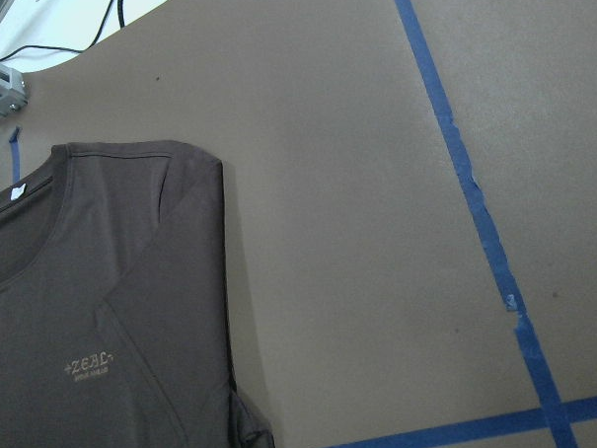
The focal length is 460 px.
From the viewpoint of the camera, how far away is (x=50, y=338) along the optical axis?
1.269ft

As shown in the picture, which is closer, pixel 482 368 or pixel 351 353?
pixel 482 368

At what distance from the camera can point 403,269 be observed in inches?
11.04

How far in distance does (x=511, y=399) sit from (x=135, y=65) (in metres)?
0.400

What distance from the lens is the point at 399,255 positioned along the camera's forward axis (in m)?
0.283

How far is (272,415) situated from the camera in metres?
0.293

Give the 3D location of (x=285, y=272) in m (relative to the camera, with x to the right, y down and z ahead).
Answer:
(-0.009, 0.033, 0.312)

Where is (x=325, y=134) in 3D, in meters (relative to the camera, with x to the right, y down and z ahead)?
(0.019, -0.064, 0.325)

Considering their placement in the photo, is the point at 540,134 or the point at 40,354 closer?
the point at 540,134

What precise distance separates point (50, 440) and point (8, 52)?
616 mm

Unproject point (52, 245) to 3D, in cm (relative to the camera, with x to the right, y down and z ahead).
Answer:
(-22.2, 1.9, 41.3)

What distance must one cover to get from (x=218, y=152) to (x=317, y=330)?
0.526ft

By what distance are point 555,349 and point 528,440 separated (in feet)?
0.159

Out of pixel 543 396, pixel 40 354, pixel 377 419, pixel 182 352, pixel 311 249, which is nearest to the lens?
pixel 543 396

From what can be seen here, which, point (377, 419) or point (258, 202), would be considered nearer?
point (377, 419)

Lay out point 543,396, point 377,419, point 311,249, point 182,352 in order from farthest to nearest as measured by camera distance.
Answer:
point 182,352
point 311,249
point 377,419
point 543,396

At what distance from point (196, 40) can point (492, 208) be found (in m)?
0.285

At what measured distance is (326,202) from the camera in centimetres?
31.2

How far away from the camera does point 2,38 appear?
28.55 inches

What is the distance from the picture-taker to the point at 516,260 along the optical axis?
25.6cm

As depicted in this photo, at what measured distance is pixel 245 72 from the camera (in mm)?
368

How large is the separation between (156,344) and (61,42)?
52.8 cm

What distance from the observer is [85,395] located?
357 millimetres
